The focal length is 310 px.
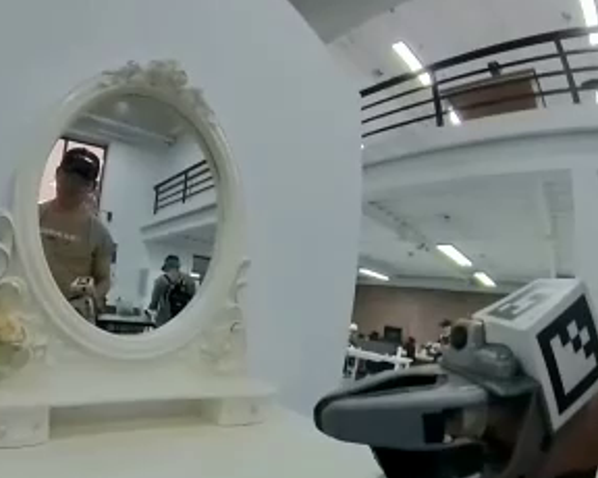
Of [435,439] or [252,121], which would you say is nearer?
[435,439]

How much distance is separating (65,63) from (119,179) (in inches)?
11.98

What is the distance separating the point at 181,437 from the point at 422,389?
1.781ft

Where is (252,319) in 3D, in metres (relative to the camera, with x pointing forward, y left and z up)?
(0.869, 0.123, -0.220)

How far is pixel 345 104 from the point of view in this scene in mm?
1455

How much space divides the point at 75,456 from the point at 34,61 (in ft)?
2.741

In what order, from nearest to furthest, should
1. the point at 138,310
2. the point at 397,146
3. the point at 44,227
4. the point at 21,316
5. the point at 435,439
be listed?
the point at 435,439 → the point at 21,316 → the point at 44,227 → the point at 138,310 → the point at 397,146

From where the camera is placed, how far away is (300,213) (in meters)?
1.094

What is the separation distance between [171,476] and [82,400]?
212 mm

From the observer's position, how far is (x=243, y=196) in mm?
896

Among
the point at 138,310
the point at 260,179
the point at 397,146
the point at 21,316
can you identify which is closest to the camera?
the point at 21,316

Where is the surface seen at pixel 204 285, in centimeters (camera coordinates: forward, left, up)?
(79.8, 24.0, -11.6)

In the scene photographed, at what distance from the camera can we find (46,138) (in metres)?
0.516

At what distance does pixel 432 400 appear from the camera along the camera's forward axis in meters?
0.175

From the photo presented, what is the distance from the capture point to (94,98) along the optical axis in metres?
0.601

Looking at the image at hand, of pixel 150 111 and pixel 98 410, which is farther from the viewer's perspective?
pixel 150 111

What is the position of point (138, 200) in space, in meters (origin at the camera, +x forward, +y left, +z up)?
(0.705, 0.371, 0.110)

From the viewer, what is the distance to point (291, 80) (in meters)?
1.169

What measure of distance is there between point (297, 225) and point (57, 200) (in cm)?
72.2

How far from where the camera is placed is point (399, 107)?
149.27 inches

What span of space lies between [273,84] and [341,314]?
0.854m

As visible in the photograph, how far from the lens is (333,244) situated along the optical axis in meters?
1.242

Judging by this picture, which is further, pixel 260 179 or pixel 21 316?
pixel 260 179
